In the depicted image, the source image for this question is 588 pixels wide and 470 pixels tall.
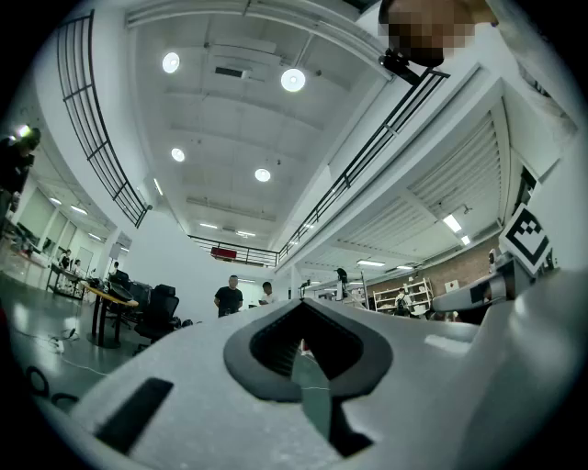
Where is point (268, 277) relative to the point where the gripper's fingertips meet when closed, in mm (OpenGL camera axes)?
(-1256, -1892, -5644)

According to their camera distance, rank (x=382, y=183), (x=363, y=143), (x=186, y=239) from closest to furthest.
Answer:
(x=382, y=183) < (x=363, y=143) < (x=186, y=239)

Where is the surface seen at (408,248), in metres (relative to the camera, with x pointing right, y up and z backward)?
(3.516, -0.499, -3.722)

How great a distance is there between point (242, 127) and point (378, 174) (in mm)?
4462

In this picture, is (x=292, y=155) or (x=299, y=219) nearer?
(x=292, y=155)

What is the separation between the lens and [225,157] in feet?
15.14

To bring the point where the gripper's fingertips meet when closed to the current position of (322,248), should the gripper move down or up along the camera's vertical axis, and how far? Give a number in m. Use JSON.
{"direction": "down", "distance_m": 0.302}

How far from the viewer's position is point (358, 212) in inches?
79.49

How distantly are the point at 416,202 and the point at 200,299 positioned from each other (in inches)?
221.52

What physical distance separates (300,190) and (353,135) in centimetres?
258.0

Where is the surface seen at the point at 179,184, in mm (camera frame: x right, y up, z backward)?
(-5753, 2334, -5370)

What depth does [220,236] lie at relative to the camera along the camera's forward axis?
893.5 centimetres

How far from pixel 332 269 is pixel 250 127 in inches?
228.60

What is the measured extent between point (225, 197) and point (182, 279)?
14.614ft

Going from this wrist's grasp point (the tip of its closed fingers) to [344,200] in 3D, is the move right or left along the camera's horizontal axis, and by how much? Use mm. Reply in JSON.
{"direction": "right", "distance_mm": 790}

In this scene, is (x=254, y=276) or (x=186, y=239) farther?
(x=254, y=276)

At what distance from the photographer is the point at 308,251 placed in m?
3.34

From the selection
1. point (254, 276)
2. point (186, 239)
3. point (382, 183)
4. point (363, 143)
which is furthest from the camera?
point (254, 276)

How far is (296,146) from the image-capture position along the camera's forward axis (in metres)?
4.41

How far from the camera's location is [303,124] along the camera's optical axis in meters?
3.75

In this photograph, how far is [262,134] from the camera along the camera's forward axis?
13.164 ft

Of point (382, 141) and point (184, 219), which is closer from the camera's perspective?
point (382, 141)

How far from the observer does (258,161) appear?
4876 millimetres

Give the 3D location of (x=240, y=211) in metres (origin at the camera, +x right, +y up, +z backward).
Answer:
(-3.199, 1.180, -7.360)

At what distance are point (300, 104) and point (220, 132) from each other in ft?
9.30

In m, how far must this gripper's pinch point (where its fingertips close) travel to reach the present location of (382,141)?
2.95

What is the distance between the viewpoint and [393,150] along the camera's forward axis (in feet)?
4.79
